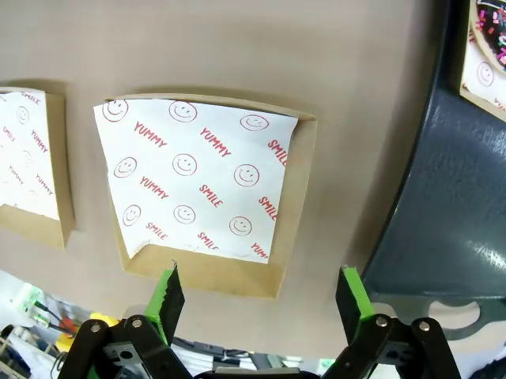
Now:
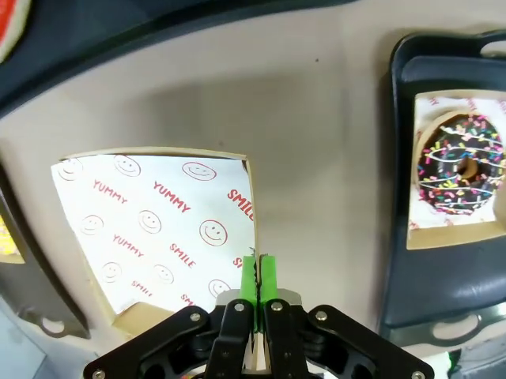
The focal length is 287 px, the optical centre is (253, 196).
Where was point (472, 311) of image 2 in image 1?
[476, 296]
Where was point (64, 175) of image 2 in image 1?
moved
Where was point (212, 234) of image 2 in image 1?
moved
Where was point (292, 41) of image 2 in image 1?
out of view
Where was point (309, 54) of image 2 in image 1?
out of view
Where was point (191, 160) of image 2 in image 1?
moved
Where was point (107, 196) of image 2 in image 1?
moved
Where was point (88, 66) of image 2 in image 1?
out of view
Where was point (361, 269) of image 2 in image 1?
[365, 150]
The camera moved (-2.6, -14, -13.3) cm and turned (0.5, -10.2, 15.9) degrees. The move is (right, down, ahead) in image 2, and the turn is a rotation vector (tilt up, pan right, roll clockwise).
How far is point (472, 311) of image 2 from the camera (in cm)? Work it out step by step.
Same point in image 1: (476, 296)
Lens distortion: too large to triangulate
Depth by eye ≈ 32.5 cm
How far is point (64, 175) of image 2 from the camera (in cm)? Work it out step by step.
Same point in image 1: it moved, so can't triangulate
Depth by eye ≈ 15.5 cm
